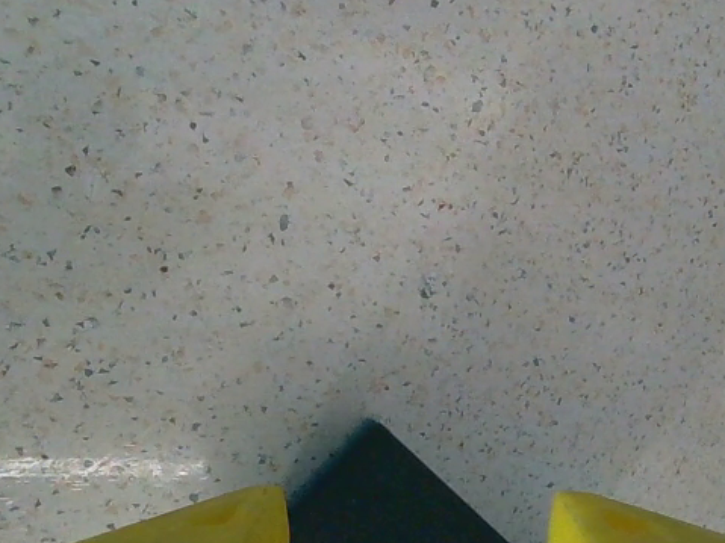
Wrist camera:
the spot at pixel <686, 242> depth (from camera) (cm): 29
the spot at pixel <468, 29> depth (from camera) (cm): 21
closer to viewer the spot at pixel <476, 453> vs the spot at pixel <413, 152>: spot at pixel <413, 152>
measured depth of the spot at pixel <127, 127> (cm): 18
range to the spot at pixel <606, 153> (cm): 25
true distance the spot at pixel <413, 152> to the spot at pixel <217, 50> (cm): 7
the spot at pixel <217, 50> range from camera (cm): 18
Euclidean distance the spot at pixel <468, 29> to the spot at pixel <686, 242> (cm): 16
